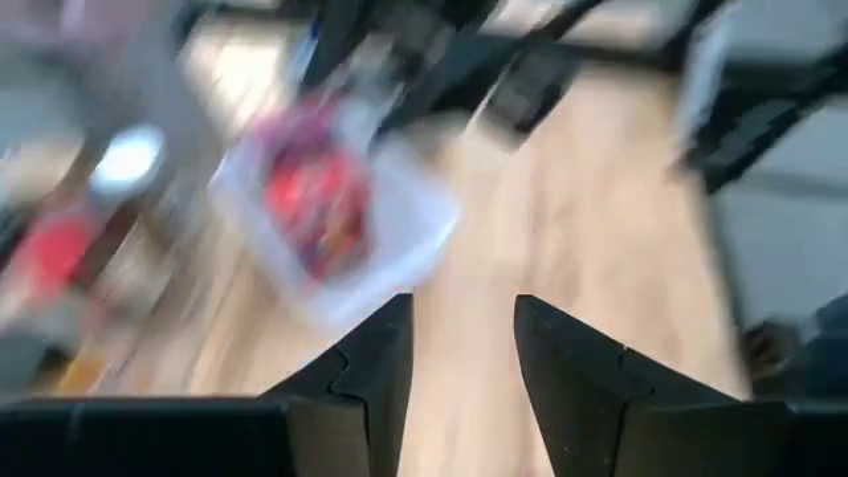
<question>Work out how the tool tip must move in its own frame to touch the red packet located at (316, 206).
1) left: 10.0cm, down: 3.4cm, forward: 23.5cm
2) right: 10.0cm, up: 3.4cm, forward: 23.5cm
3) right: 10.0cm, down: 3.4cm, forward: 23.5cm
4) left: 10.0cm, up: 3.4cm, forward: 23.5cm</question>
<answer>1</answer>
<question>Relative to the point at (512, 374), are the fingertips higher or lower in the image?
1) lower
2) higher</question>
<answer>2</answer>
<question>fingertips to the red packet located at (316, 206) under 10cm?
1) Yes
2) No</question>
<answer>2</answer>
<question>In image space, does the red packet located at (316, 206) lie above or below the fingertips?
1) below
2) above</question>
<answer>2</answer>
